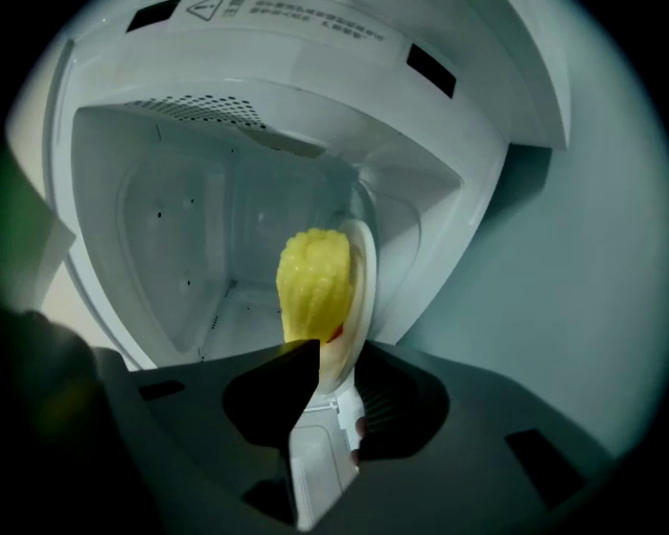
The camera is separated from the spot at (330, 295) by 4 in.
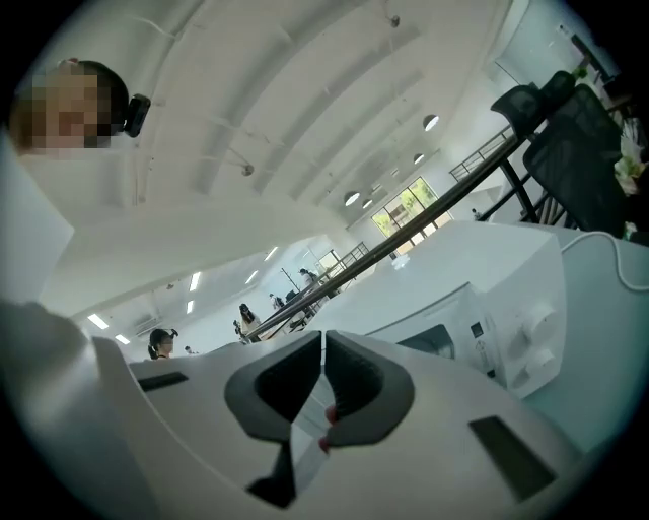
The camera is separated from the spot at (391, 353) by 3 in.
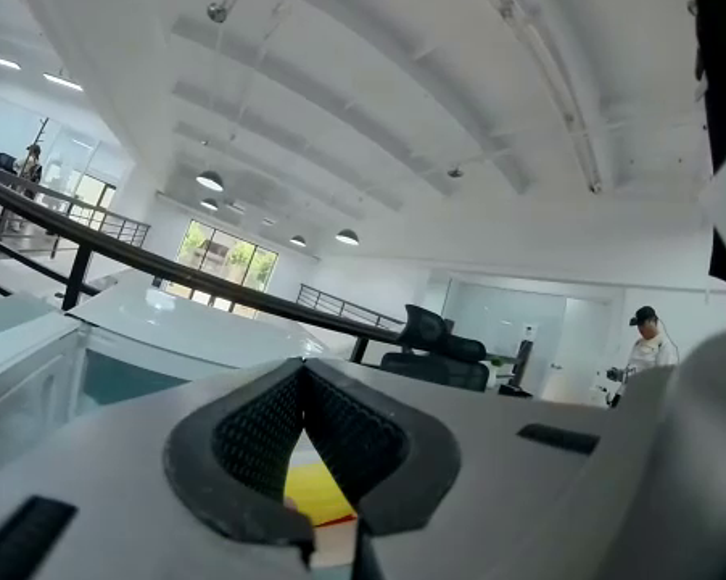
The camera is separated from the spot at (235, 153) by 162 in.
